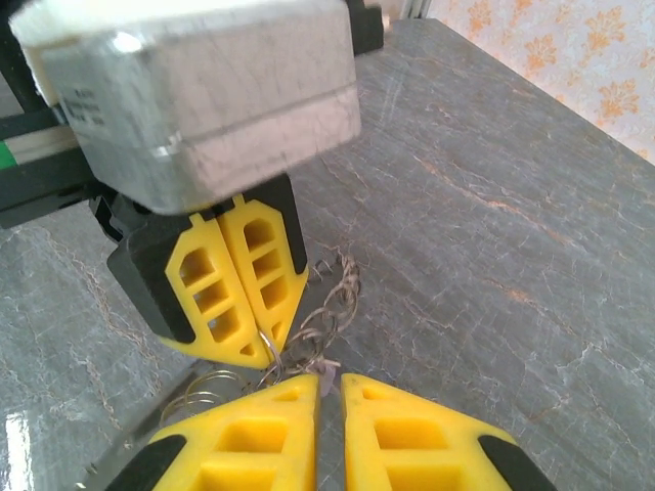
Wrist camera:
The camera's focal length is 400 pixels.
The point at <638, 30> sits deeper in the scene than the point at <81, 442>, by 0.29 m.
The point at <306, 223> sits deeper in the scene than the point at <201, 68>, by 0.29 m.
The point at <546, 180> sits deeper in the scene than the point at <556, 406>, by 0.18 m.
Between the point at <556, 406> and the point at <518, 41>, the distance is 0.59 m.
The distance from the camera to the point at <518, 41> is 0.64 m.
A string stretched from the point at <638, 30> to the point at <81, 442> would measure 0.70 m.
From the point at <546, 180> to the point at <201, 68> it is 0.47 m.
